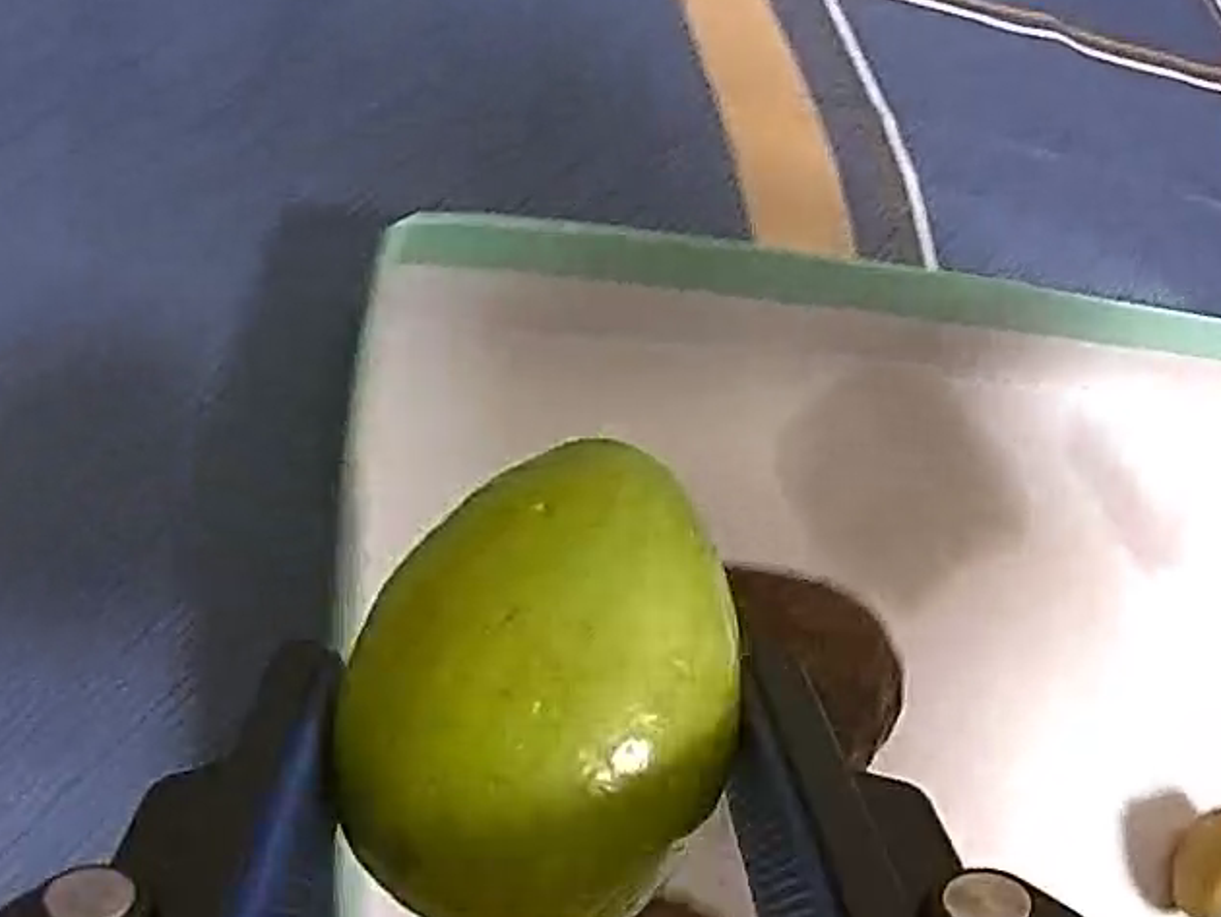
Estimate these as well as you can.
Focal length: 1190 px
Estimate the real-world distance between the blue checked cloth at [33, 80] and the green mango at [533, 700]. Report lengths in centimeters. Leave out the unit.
18.2
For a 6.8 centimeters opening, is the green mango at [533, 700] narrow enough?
yep
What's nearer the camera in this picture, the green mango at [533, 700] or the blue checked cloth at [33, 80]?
green mango
